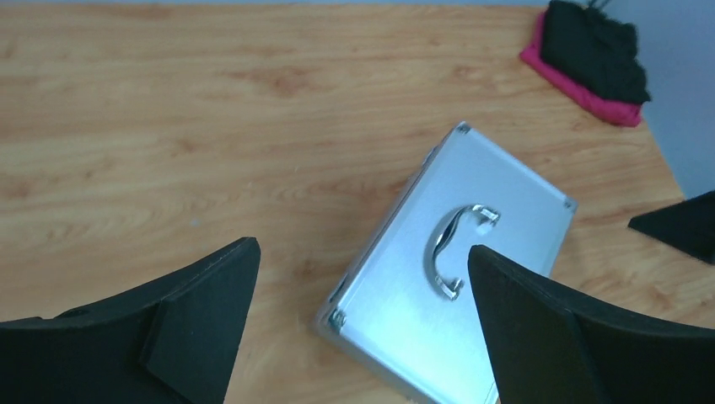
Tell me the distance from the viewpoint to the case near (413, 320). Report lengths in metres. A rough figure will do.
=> 0.30
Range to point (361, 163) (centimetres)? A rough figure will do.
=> 52
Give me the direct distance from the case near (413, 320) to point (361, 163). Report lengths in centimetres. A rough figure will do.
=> 27
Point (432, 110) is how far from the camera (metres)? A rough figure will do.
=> 0.58
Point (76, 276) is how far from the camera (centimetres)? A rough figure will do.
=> 39
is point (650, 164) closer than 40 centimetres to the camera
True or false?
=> False.
